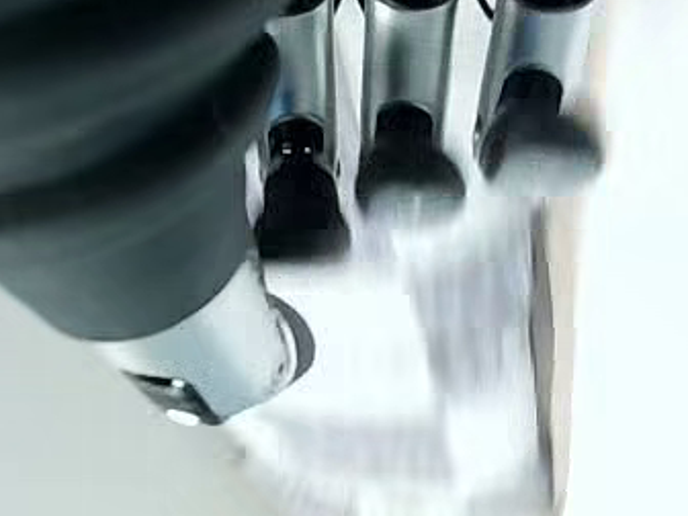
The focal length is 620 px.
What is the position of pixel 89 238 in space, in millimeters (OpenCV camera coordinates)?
(-28, -2, 68)

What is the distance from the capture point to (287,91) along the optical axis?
5.55 inches

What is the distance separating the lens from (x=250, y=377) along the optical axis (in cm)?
11.9

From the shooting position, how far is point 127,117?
0.199 feet

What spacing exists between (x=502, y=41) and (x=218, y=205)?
0.278 feet

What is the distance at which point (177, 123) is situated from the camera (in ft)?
0.21

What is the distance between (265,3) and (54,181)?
0.03 meters

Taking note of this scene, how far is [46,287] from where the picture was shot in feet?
0.26

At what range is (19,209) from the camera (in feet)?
0.21

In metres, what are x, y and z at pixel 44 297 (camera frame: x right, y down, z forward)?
(-0.040, 0.005, 0.082)

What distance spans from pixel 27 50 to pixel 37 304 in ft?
0.14

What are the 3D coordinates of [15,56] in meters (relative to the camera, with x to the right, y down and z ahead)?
(-0.028, -0.017, 0.051)

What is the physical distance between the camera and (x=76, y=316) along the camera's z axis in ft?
0.28

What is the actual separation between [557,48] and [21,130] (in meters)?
0.11

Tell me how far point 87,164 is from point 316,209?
0.316 feet

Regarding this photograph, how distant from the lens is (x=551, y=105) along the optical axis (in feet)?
0.46

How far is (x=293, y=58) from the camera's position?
0.445 feet
